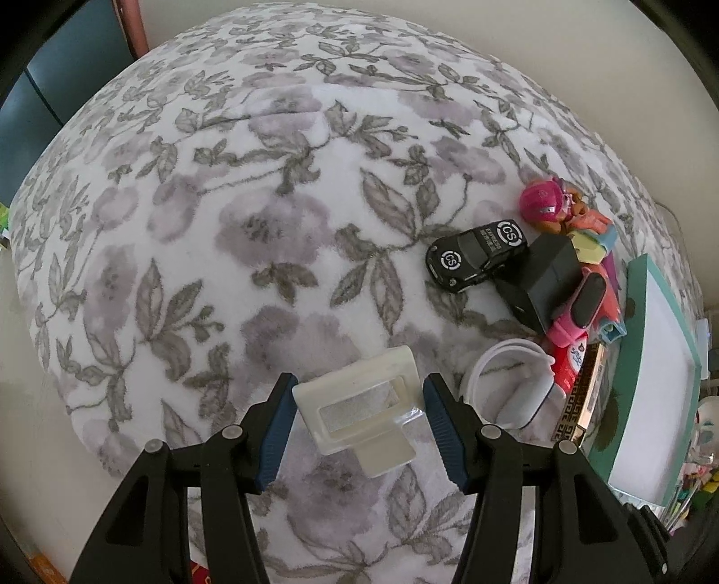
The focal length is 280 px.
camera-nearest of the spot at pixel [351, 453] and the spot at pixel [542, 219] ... The spot at pixel [351, 453].
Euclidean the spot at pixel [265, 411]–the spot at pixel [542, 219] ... 21.1 centimeters.
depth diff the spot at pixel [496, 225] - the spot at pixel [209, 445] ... 8.4 centimeters.
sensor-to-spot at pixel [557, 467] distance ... 5.2 centimeters.
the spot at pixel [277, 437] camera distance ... 8.1 centimeters.
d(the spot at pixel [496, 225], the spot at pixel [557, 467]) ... 13.8 centimeters.
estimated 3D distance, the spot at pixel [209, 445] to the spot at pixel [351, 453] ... 9.1 centimeters.
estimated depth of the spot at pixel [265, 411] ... 8.5 centimeters.
